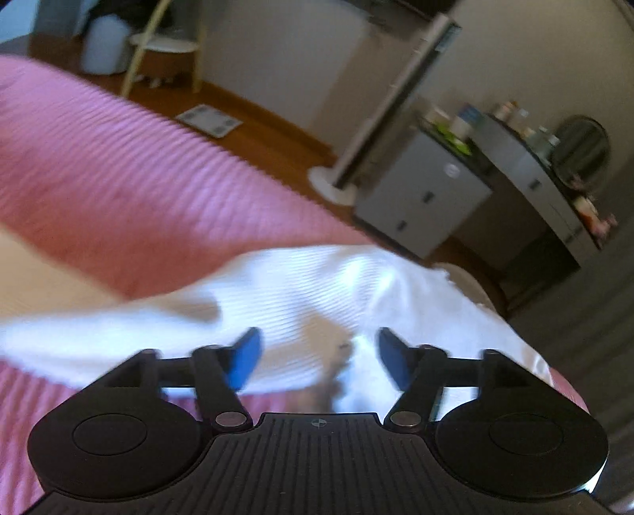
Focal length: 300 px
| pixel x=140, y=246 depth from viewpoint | 0.190 m. |
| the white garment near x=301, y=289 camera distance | 0.244 m. |
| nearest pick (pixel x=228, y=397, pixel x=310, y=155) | Pixel x=228, y=397. |
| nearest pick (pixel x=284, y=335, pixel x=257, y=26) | Pixel x=284, y=335. |
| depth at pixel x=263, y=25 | 1.141 m. |
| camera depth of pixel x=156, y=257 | 0.192 m. |
